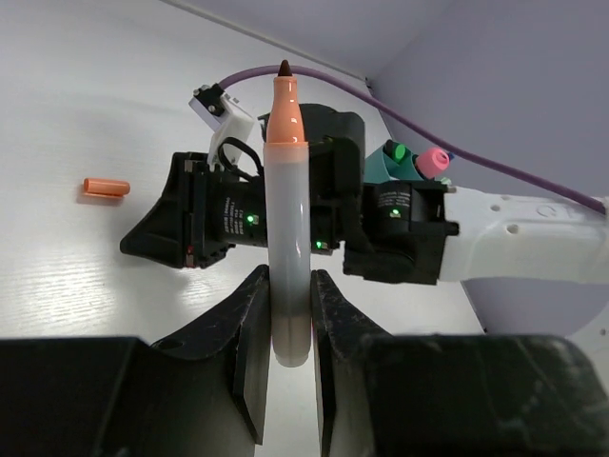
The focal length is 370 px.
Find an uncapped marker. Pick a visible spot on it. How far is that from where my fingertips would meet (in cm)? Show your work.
Where the fingertips would meet: at (292, 274), depth ≈ 14.9 cm
Uncapped marker: at (285, 239), depth ≈ 12.1 cm
Ahead = object depth - fingertip depth = 12.1 - 14.9 = -2.8 cm
Right of the fingertips ≈ -0.1 cm
Down from the fingertips ≈ -1.4 cm
Total distance = √(ahead² + right² + down²) = √((-2.8)² + (-0.1)² + (-1.4)²) = 3.1 cm
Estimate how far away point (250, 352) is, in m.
0.067
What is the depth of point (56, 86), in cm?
39.9
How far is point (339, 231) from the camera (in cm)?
29.2
